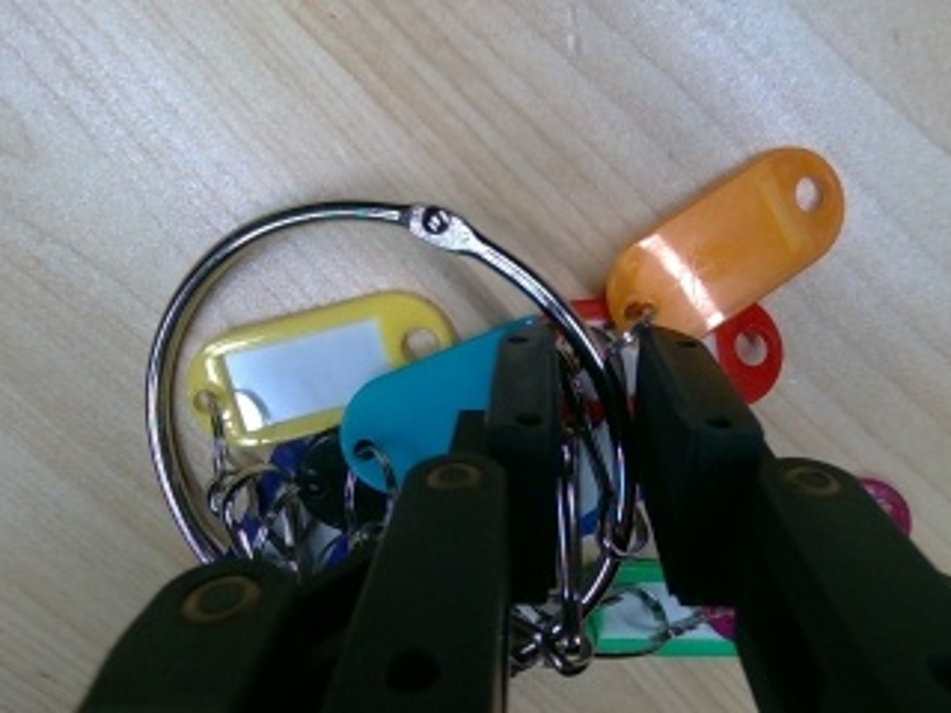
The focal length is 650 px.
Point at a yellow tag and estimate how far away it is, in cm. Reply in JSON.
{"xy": [283, 372], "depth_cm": 10.9}
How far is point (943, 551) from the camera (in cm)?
14.4
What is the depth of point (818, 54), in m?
0.111
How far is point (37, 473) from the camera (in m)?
0.122
